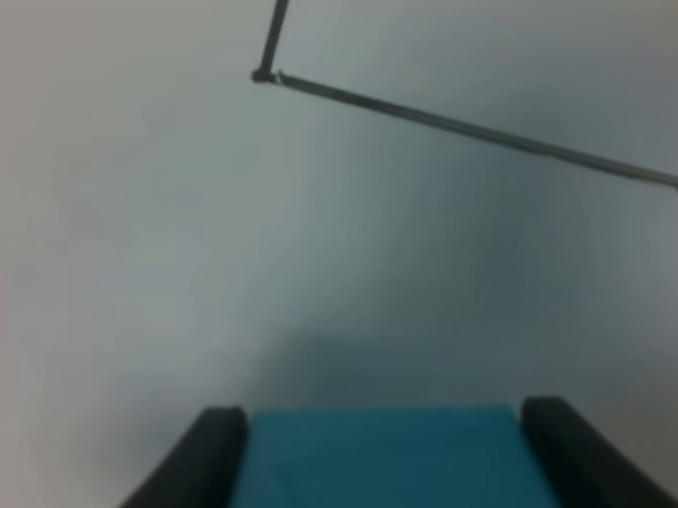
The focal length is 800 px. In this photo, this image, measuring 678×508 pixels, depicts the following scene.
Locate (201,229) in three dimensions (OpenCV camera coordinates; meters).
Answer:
(-0.030, -0.005, 0.176)

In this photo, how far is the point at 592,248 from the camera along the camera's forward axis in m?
0.17

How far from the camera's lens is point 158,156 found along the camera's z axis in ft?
0.58

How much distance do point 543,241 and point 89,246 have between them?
99 mm

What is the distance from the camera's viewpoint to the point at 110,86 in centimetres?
17.8

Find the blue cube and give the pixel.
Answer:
(386, 491)

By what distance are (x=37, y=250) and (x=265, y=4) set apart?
0.07 meters

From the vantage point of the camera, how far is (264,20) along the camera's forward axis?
6.96 inches

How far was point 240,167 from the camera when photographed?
0.18 meters

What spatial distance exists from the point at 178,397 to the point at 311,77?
0.07 metres

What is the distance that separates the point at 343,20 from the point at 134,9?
0.151 feet

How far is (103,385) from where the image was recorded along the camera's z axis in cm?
17.6

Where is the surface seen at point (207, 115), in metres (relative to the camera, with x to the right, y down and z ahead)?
(-0.029, -0.030, 0.177)

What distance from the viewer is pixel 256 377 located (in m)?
0.17

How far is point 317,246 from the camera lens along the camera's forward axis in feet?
0.58
